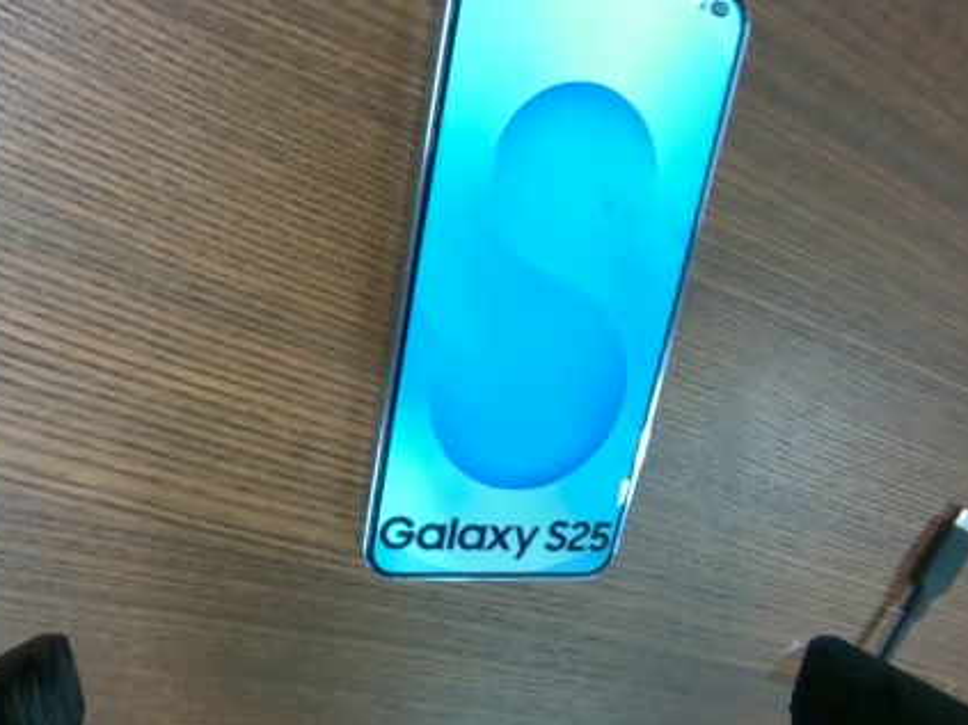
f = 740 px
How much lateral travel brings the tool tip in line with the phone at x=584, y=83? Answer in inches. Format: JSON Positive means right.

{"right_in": 1.2}

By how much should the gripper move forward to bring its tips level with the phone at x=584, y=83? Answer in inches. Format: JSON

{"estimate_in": 4.2}

